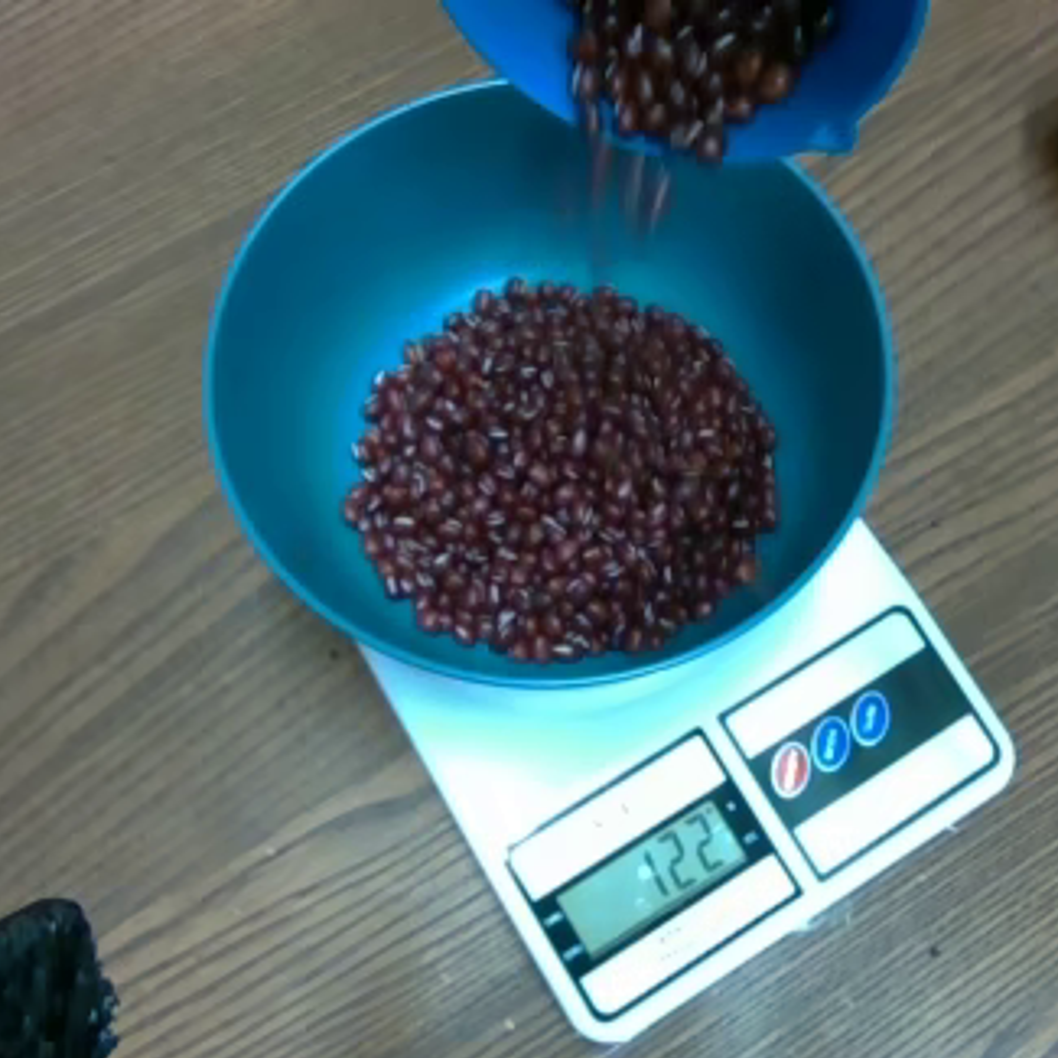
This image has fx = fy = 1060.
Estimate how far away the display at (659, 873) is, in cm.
30.2
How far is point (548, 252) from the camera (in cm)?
32.8
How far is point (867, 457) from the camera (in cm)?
25.4
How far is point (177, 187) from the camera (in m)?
0.401
